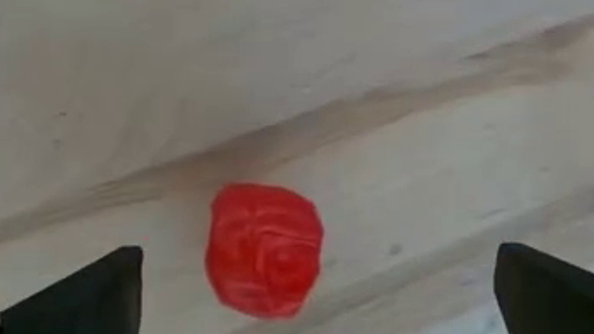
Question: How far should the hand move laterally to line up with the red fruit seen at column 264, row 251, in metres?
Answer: The lateral offset of the red fruit seen at column 264, row 251 from the gripper fingertips is 0.010 m to the left.

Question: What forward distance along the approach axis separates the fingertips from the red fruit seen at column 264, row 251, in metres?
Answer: Projected onto the approach axis, the distance from the fingertips to the red fruit seen at column 264, row 251 comes to 0.005 m.

